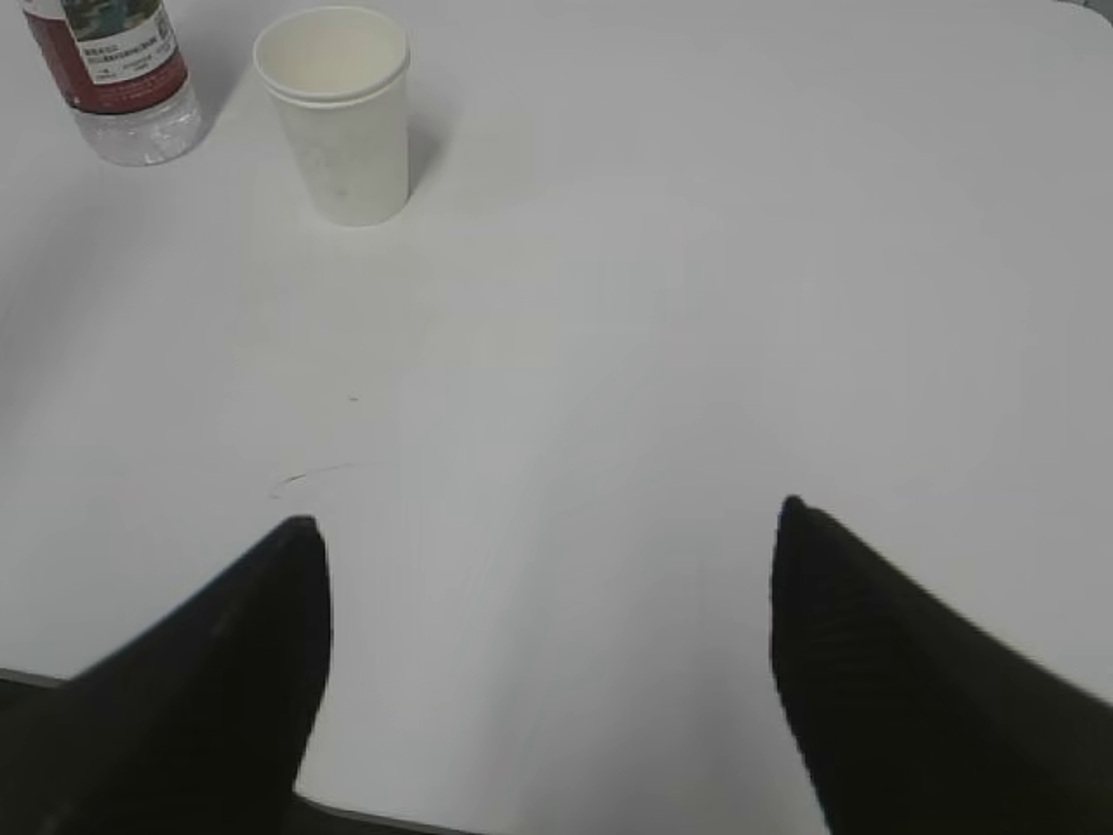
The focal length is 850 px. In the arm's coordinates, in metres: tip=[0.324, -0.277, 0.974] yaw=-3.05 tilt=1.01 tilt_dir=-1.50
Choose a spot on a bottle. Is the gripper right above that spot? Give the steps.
Bottle: at (110, 51)
Spot straight below the gripper: (522, 798)
Offset right in the image ≈ -0.204 m
Offset up in the image ≈ 0.328 m
Image right, in the arm's axes = (cos(yaw), sin(yaw)) = (cos(-3.05), sin(-3.05)) = (-0.996, -0.091)
Image up, in the arm's axes = (-sin(yaw), cos(yaw)) = (0.091, -0.996)
Move = offset right × image right + offset up × image up = -0.204 × (-0.996, -0.091) + 0.328 × (0.091, -0.996) = (0.233, -0.308) m
Target = tip + move = (0.324, -0.277) + (0.233, -0.308) = (0.557, -0.585) m
Distance to move = √(0.233² + (-0.308)²) = 0.386 m
Lined up (within 0.02 m)? 0.386 ≥ 0.02, so no
